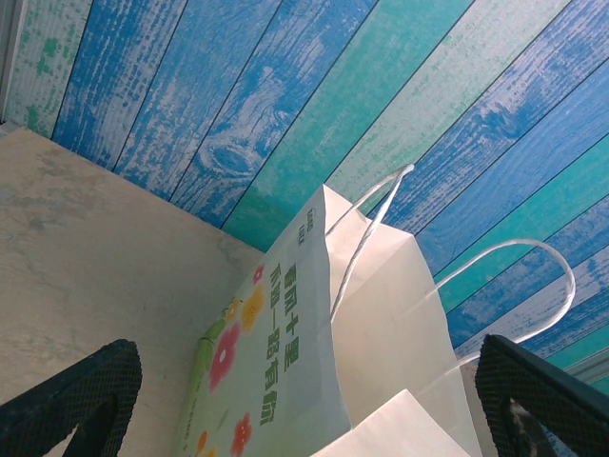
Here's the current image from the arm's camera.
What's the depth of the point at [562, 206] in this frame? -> 60.4 centimeters.
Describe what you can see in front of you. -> A white paper bag with cord handles stands open on a pale, worn-looking surface, its side printed with colourful flowers and green characters. Behind it is a backdrop of painted wood-look planks in blues, teal and pale green. The two dark fingers of my gripper show at the lower left and right.
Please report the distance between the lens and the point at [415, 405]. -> 20.5 centimeters.
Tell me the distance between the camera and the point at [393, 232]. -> 35.0 centimeters.
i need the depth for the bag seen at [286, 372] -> 23.6 centimeters.
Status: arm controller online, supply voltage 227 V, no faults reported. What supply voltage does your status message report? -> 227 V
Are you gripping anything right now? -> No, nothing appears to be gripped
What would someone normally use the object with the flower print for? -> It is used for carrying shopping or gifts by hand.
